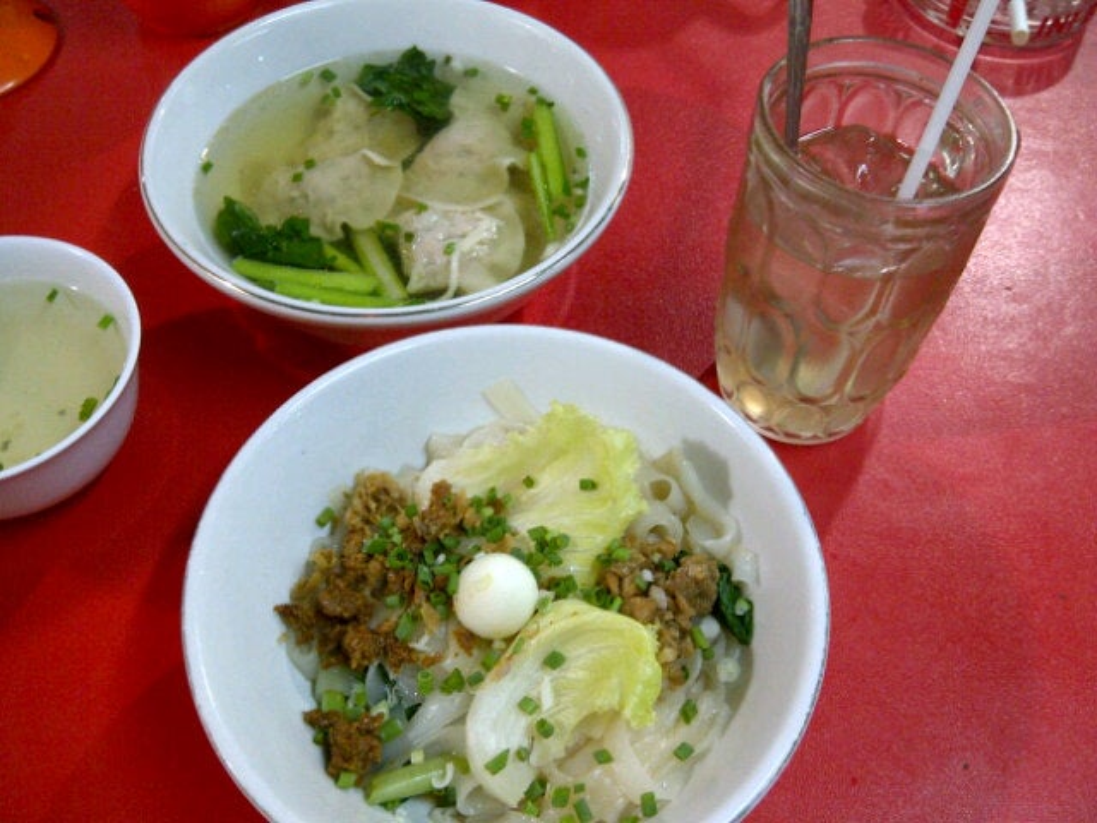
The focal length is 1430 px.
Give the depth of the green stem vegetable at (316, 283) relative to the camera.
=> 46.6 cm
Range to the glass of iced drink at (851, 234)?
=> 38.2 cm
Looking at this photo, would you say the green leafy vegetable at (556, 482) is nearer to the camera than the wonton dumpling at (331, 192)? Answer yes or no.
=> yes
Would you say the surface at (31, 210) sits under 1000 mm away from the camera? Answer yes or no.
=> yes
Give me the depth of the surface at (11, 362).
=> 43.5 cm
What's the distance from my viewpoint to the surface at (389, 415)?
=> 41.3 cm
